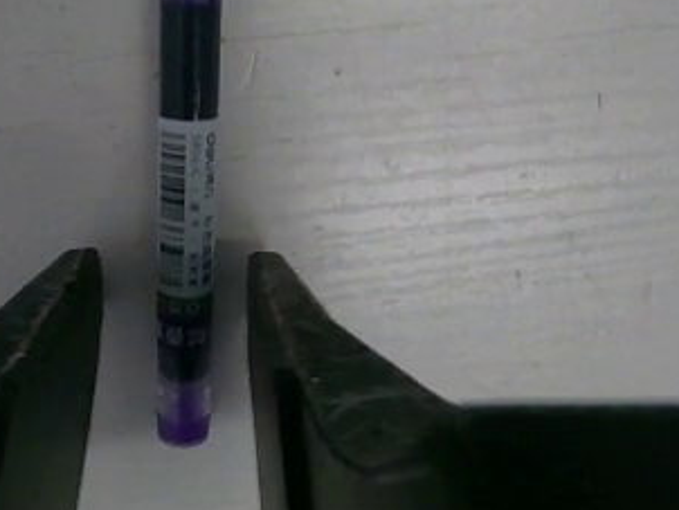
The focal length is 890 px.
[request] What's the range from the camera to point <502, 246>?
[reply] Point <502, 246> sits about 6.3 inches away.
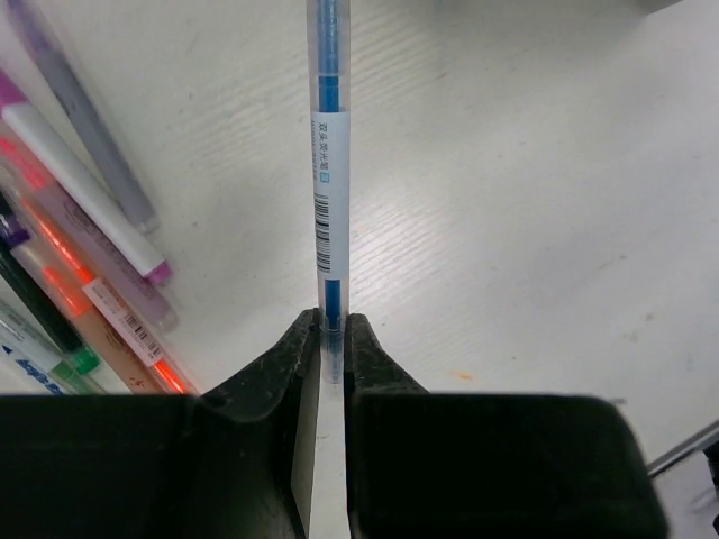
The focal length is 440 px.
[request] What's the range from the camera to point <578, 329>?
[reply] Point <578, 329> sits about 10.6 inches away.
